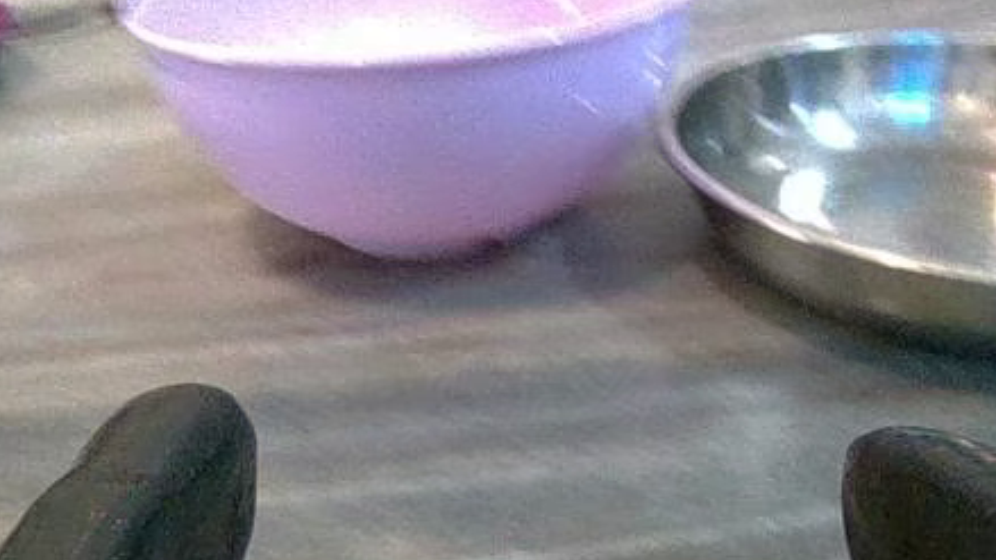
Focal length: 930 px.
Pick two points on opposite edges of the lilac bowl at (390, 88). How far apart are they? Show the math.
True span ≈ 11.8 cm
Endpoints: (172, 107), (676, 64)
Apparent span = √((676 − 172)² + (107 − 64)²) = 506 px
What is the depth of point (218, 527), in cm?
8.7
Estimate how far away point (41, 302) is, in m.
0.241
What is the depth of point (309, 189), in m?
0.209
